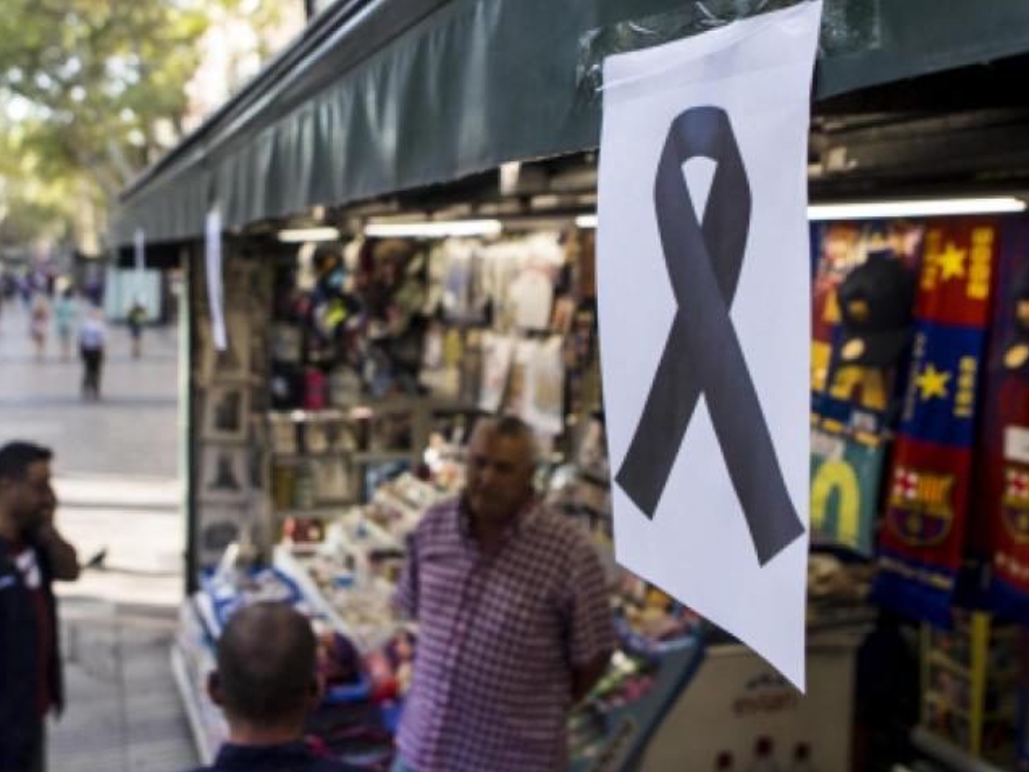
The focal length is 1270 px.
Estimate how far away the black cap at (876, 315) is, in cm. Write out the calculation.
Endpoints: (882, 248), (874, 366)
Physical size ≈ 40.5 cm
Apparent size = √((882 - 874)² + (366 - 248)²) = 118 px
Depth = focal length · physical size / apparent size = 1270 · 40.5 / 118 = 435.9 cm
